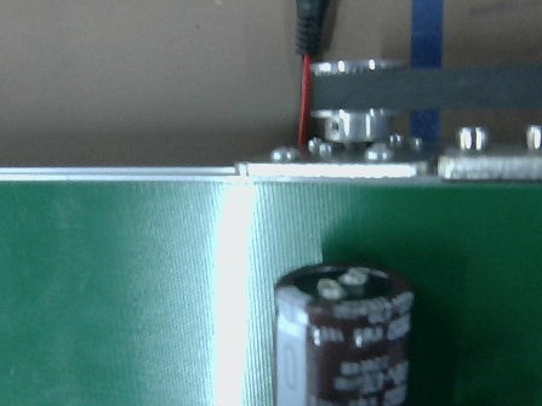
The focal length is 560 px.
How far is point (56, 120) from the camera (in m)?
0.236
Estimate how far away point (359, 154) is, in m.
0.153
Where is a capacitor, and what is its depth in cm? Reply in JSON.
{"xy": [342, 315], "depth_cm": 11.6}
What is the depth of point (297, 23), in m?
0.189
